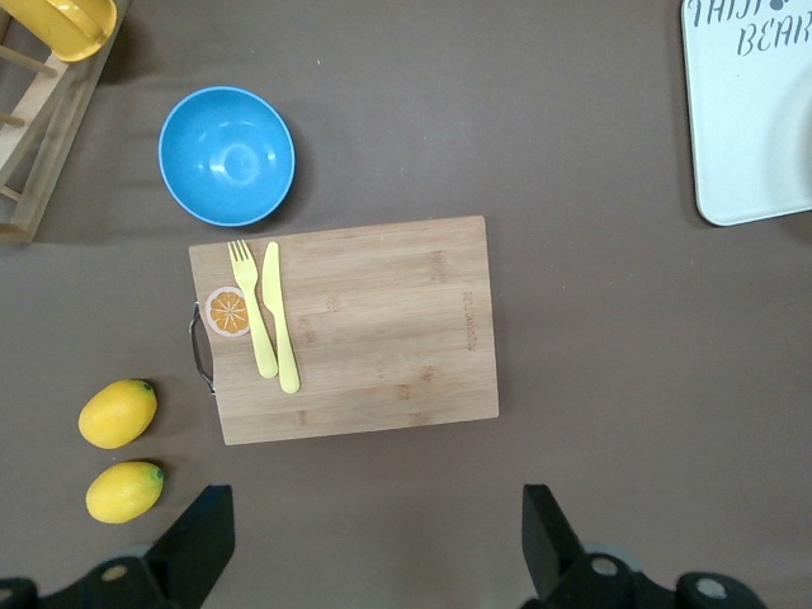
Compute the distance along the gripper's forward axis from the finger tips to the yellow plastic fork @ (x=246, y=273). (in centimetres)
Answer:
38.2cm.
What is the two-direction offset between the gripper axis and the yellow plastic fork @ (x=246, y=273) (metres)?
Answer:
Left 0.170m; up 0.069m.
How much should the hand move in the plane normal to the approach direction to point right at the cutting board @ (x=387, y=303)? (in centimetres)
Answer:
Left 1.6cm; up 3.5cm.
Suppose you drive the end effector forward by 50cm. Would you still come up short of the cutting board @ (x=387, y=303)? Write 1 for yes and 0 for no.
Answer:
0
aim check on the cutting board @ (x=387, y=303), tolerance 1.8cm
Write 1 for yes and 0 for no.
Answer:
0
